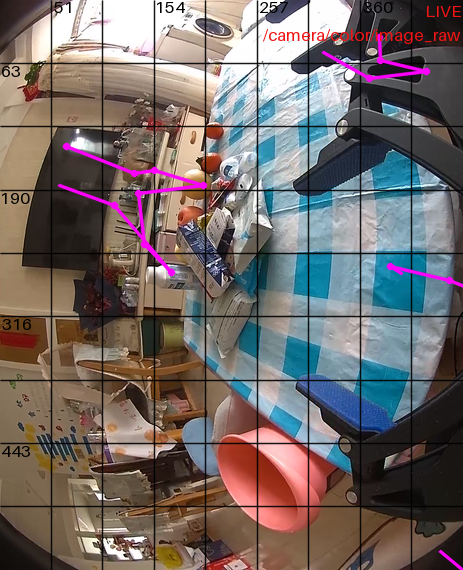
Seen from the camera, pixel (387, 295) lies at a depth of 0.2 m.
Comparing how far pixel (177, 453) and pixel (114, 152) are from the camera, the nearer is pixel (177, 453).
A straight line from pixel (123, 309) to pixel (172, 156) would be 1.2 m long.
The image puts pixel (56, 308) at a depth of 1.3 m.
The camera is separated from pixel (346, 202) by 0.2 m.
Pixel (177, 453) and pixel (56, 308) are 1.4 m apart.
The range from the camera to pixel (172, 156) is 1.5 m.
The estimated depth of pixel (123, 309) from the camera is 1.4 m.
